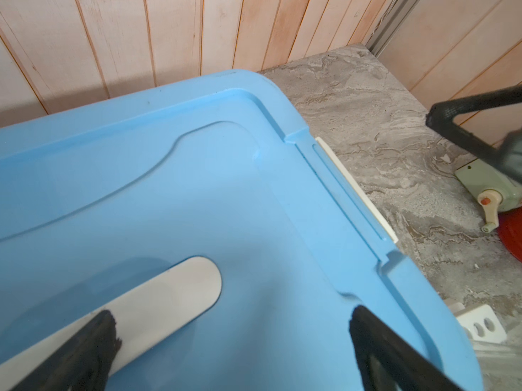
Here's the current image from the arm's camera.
* **alignment offset from the gripper's centerline to the blue lid:** left by 9 cm / up by 2 cm
* **gripper advance to level with the blue lid:** 4 cm
